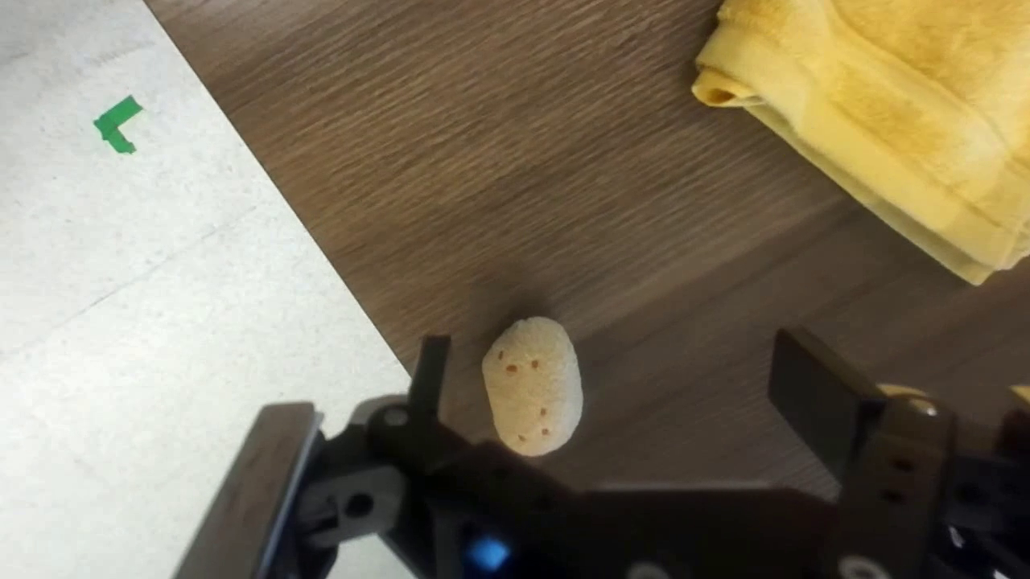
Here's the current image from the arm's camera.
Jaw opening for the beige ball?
37 mm.
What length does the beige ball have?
54 mm.
